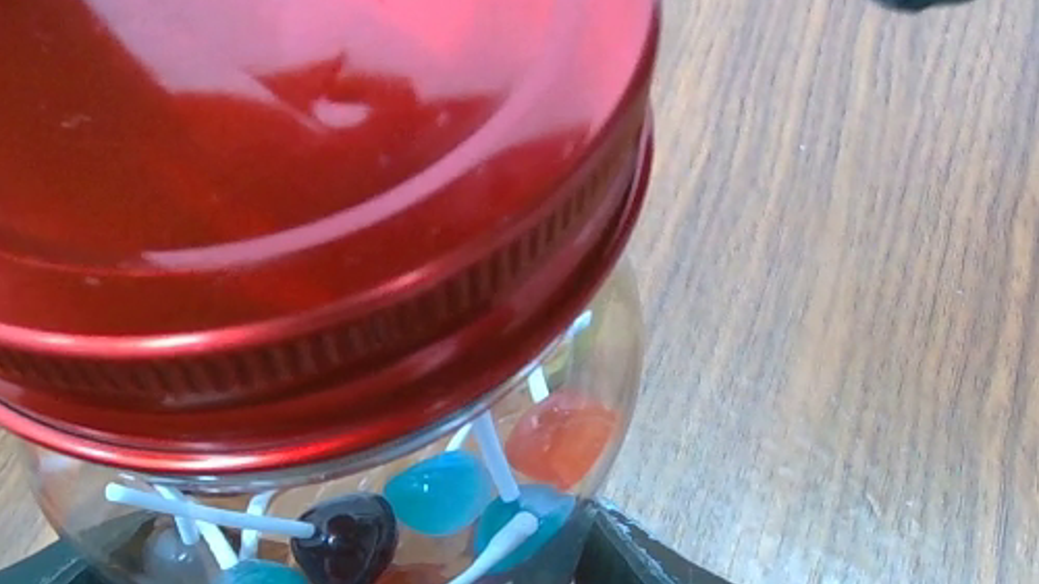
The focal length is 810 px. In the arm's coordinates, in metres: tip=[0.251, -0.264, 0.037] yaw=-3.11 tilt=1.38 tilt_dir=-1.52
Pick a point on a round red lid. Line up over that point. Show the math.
Round red lid: pixel (233, 150)
Going straight down, the gripper lands at: (376, 516)
Offset right in the image ≈ 0.008 m, ignoring height (the point only appears left of the landing spot because of the viewpoint)
Offset up in the image ≈ -0.014 m, ignoring height (the point only appears above the landing spot because of the viewpoint)
Image right, in the arm's axes = (cos(yaw), sin(yaw)) = (cos(-3.11), sin(-3.11)) = (-1.000, -0.032)
Image up, in the arm's axes = (-sin(yaw), cos(yaw)) = (0.032, -1.000)
Move = offset right · image right + offset up · image up = 0.008 · (-1.000, -0.032) + (-0.014) · (0.032, -1.000) = (-0.008, 0.014) m
Goal = tip + move = (0.251, -0.264) + (-0.008, 0.014) = (0.243, -0.250) m
Length of the move = √((-0.008)² + 0.014²) = 0.016 m
Already lined up (within 0.02 m)? 0.016 < 0.02, so yes
